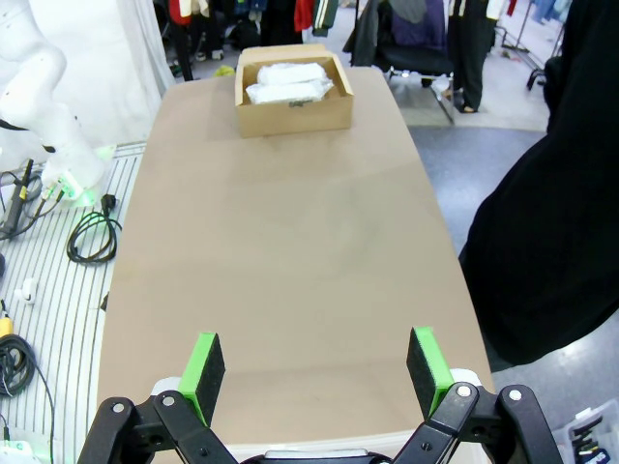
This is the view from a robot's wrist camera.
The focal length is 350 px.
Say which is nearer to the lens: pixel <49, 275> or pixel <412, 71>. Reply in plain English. Of pixel <49, 275> and pixel <412, 71>, nearest the camera position is pixel <49, 275>.
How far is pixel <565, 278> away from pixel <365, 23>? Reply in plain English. Pixel <565, 278> and pixel <365, 23> are 204.3cm apart.
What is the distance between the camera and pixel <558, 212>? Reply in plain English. The distance from the camera to pixel <558, 212> comes out to 42.8cm.
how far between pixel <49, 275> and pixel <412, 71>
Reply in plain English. The straight-line distance between pixel <49, 275> and pixel <412, 71> is 211.0cm.
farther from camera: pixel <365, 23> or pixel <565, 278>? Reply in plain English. Comparing how far pixel <365, 23> and pixel <565, 278> are from the camera, the farther is pixel <365, 23>.
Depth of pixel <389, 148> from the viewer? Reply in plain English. From the lens, pixel <389, 148> is about 71.6cm away.
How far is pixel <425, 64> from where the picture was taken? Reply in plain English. In camera coordinates, pixel <425, 64> has a depth of 192.4cm.
